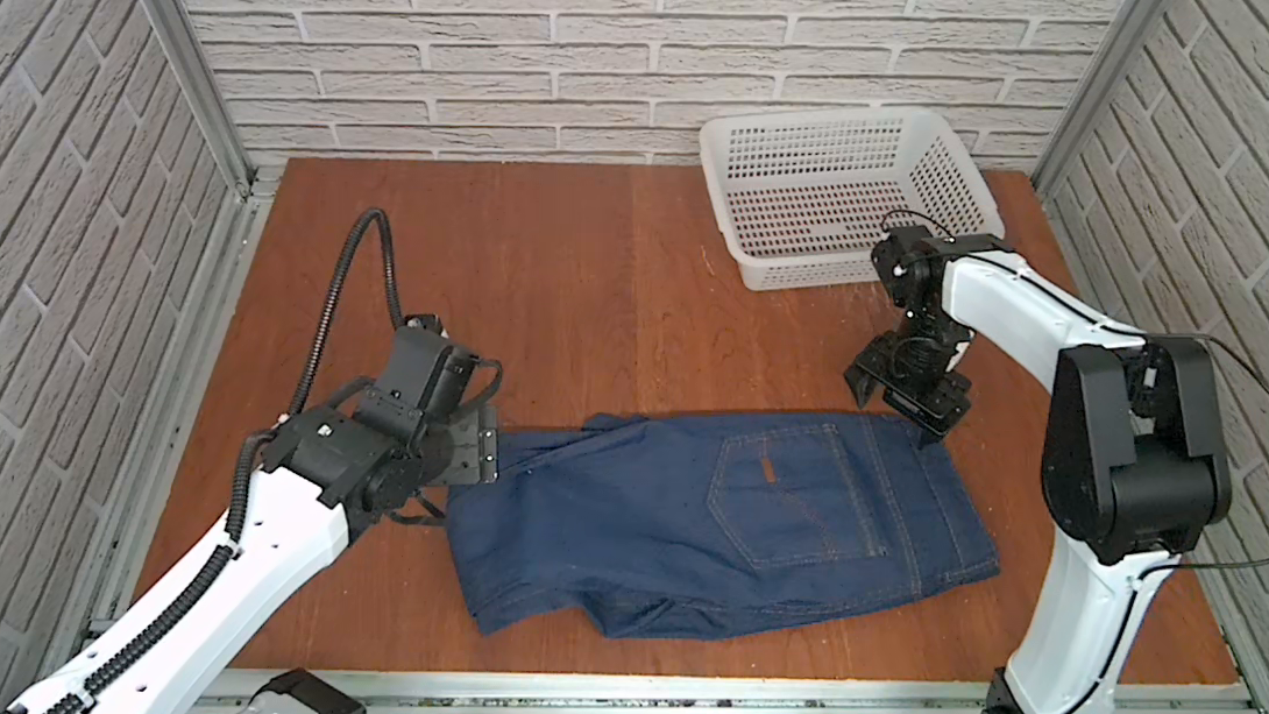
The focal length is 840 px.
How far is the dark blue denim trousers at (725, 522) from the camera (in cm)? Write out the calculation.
Opposite edges: (722, 414), (728, 630)
Real span ≈ 21.5 cm
Apparent span = √((728 − 722)² + (630 − 414)²) = 216 px
Distance = focal length × real span / apparent span = 840 × 21.5 / 216 = 83.6 cm
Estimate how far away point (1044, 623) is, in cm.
63.6
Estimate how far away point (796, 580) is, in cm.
84.2
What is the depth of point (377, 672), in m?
0.81
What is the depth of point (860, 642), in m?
0.84
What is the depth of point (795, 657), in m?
0.83
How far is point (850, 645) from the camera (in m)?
0.83
